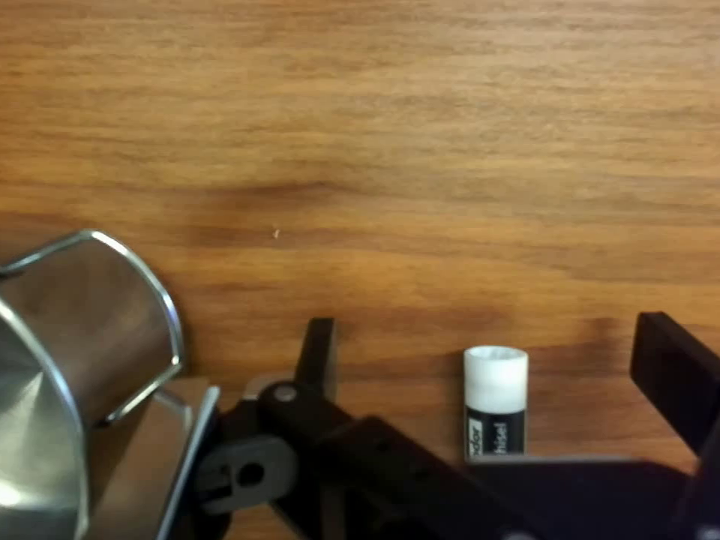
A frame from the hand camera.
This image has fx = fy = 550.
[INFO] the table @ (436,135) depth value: 156 millimetres
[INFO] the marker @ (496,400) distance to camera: 152 millimetres
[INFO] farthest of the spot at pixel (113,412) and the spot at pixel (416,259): the spot at pixel (416,259)
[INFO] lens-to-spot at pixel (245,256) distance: 162 millimetres
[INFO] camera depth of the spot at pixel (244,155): 158 millimetres
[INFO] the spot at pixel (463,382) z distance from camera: 165 millimetres
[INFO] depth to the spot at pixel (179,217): 160 millimetres
